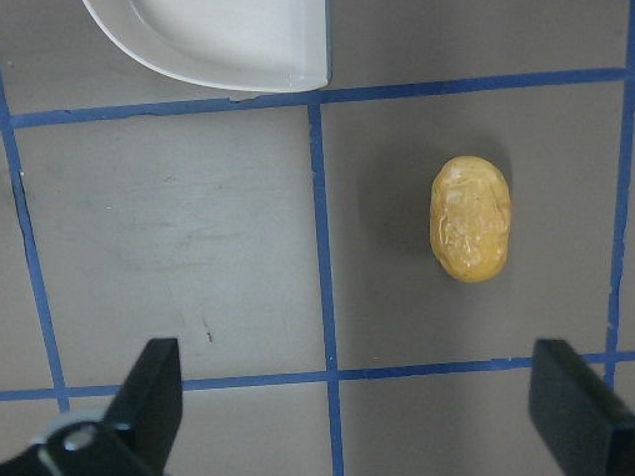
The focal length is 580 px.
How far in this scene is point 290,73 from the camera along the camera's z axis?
1.423 ft

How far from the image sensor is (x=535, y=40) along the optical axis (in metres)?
0.437

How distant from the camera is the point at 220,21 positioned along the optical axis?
426 mm

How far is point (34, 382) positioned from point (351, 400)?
26.4cm

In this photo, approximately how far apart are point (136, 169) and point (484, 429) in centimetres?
35.9

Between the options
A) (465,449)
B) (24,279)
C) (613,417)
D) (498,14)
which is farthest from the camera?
(465,449)

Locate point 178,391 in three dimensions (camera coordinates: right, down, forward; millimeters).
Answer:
(-34, 37, 140)

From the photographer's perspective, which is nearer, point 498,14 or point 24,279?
point 498,14

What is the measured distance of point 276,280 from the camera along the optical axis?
0.469 m

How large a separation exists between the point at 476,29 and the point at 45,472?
16.69 inches

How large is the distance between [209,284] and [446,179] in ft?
0.669

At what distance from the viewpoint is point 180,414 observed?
0.140 m

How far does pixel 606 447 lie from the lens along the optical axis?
0.109 metres

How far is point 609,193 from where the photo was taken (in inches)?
18.16

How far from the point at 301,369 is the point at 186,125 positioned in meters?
0.220

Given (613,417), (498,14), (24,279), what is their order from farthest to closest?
(24,279), (498,14), (613,417)

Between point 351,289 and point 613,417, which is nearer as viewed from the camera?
point 613,417

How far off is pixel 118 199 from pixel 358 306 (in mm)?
210

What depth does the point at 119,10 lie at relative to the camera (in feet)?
1.388

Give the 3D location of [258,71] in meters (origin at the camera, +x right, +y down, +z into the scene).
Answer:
(-0.045, -0.126, 0.435)

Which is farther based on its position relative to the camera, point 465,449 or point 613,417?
point 465,449

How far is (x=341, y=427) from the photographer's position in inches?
19.51

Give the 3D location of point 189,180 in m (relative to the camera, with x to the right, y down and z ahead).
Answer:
(-0.100, -0.045, 0.451)
